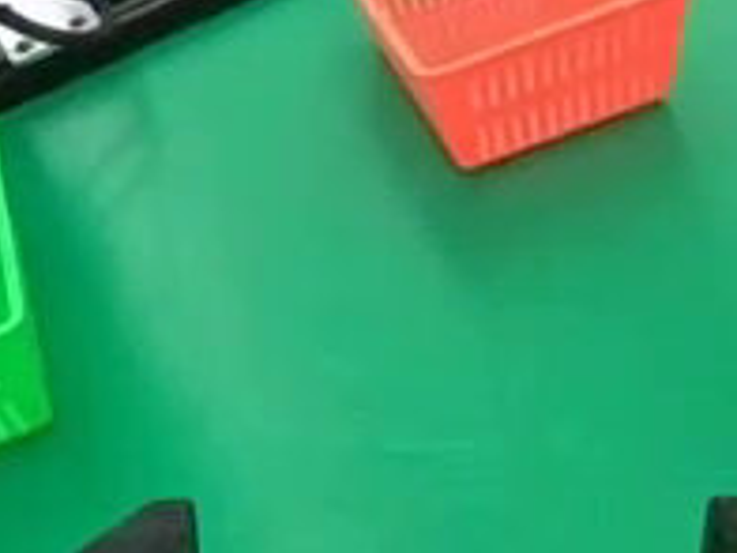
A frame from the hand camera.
The range from the camera to point (16,359) is 39.2 cm.
Point (547,9) and point (723,536) differ in depth, and the closer of them is point (723,536).
Of point (43,238) and point (611,287), the more distant from the viewpoint is point (43,238).
Between point (456,539) and point (723,536), the distance is 25.4 cm.
The distance from point (16,359) to point (611,287) is 20.0 cm.
Relative to the camera, point (456,539) sits at a depth of 34.8 cm.
